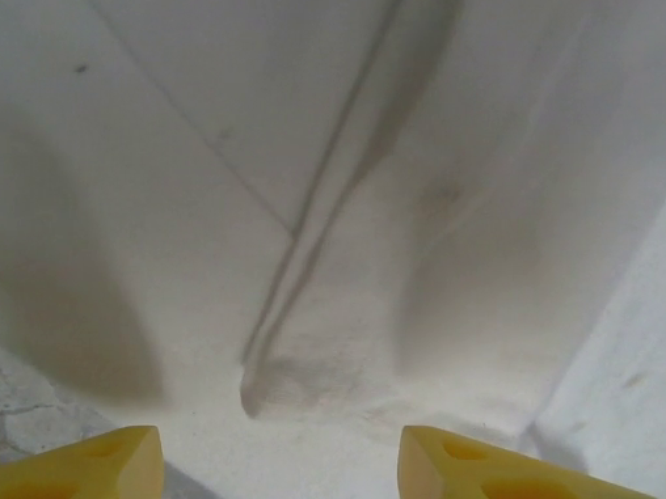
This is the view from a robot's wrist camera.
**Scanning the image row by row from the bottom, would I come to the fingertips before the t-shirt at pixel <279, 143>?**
Yes.

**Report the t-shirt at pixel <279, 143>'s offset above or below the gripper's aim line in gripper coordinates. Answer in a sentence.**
You'd move 0.052 m up.

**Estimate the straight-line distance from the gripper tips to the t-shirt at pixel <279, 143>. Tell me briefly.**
About 0.055 m.

